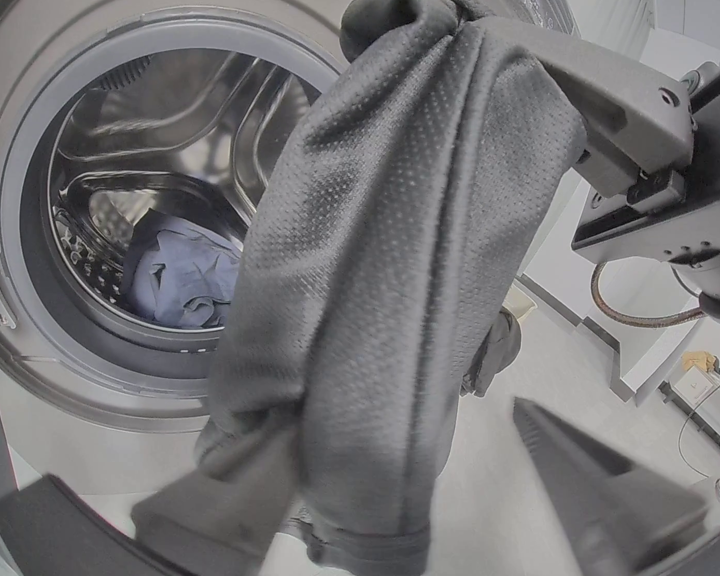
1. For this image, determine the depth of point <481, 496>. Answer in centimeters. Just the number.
54.0
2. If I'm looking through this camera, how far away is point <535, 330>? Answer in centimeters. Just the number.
146.9
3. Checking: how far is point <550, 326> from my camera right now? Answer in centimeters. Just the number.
162.7
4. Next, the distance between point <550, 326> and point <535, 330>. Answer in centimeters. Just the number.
30.5
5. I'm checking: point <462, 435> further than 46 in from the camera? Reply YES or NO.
NO
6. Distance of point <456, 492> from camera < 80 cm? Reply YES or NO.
YES
